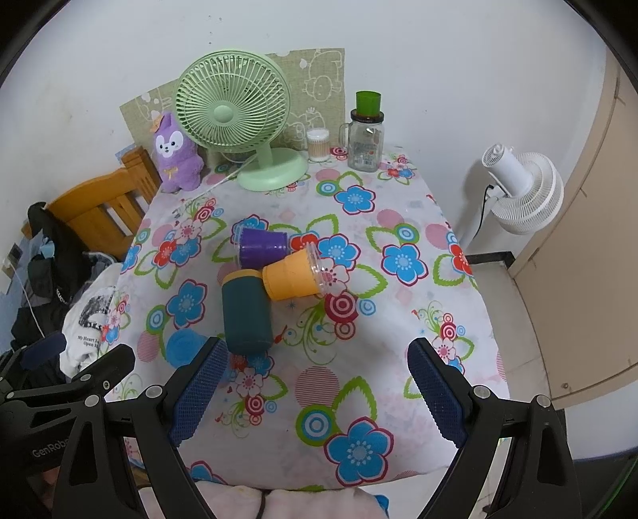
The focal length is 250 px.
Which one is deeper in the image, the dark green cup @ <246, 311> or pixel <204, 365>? the dark green cup @ <246, 311>
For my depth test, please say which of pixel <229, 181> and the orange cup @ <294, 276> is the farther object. pixel <229, 181>
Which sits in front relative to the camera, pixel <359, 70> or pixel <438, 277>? pixel <438, 277>
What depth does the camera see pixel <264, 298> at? approx. 332 millimetres
